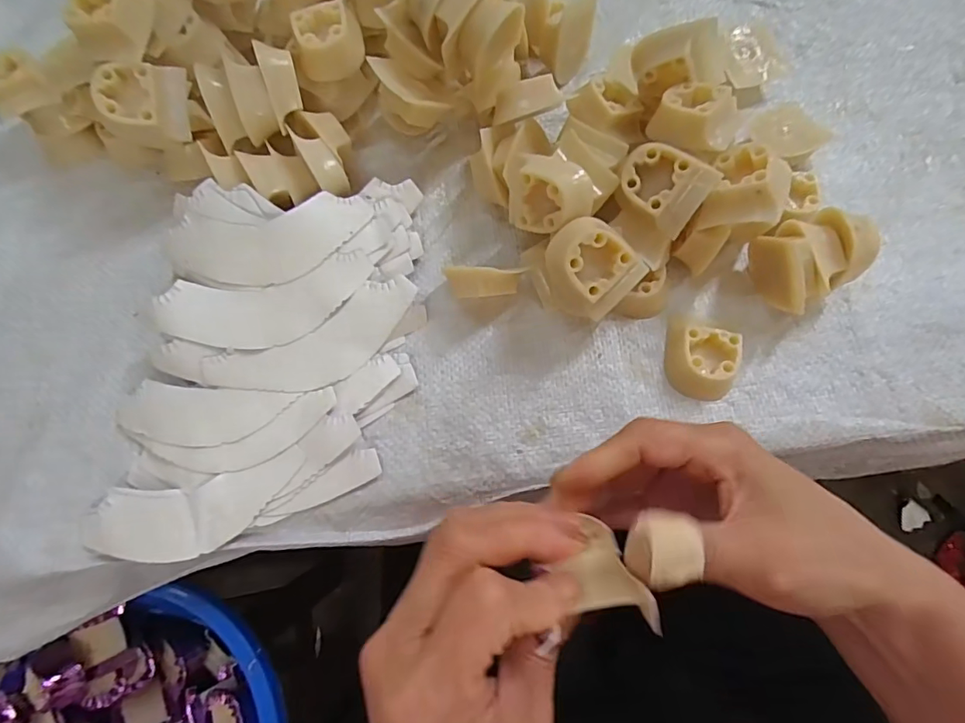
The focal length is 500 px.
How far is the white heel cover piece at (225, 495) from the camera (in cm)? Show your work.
Endpoints: (85, 521), (345, 434)
True size ≈ 14.0 cm
Size in the image = √((345 − 85)² + (521 − 434)²) = 274 px
Distance = focal length × true size ÷ size in the image = 500 × 14.0 ÷ 274 = 25.5 cm
